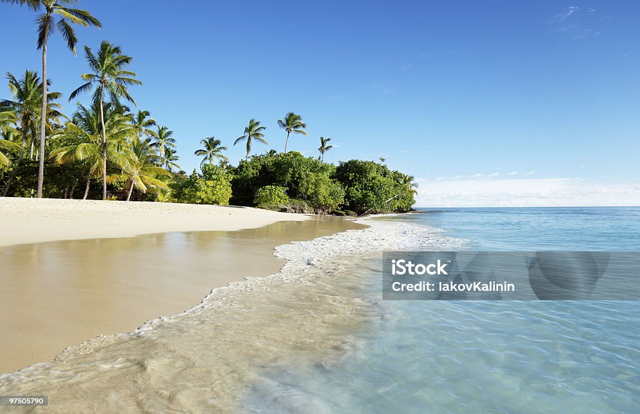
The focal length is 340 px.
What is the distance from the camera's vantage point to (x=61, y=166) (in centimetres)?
2855

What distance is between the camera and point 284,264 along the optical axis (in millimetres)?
7398

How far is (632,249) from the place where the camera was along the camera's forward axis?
11594 mm

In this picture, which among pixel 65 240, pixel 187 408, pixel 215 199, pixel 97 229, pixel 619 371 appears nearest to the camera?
pixel 187 408

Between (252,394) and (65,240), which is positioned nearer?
(252,394)

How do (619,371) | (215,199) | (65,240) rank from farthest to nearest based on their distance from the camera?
(215,199) > (65,240) > (619,371)

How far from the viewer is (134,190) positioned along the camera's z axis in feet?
115

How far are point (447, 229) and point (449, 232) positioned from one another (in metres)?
3.21

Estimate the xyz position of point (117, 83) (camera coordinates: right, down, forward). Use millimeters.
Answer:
(-16791, -10251, 27984)

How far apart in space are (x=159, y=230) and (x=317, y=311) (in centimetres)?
1113

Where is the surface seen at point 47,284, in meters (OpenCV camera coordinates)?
(-3.88, 1.11, 4.80)

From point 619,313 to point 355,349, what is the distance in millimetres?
4005

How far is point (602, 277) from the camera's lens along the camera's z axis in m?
7.02

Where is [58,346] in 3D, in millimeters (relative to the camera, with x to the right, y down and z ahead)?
(-2371, 1266, 3055)

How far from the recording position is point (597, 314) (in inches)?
181

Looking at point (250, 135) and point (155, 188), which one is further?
point (250, 135)

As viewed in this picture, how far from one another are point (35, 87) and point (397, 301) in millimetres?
38892

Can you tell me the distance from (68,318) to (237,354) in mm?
2082

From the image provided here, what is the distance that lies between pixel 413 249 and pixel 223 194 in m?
27.0

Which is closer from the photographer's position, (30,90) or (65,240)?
(65,240)

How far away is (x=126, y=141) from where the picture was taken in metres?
30.0

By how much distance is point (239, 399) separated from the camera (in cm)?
242

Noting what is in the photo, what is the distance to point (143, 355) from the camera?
9.74ft
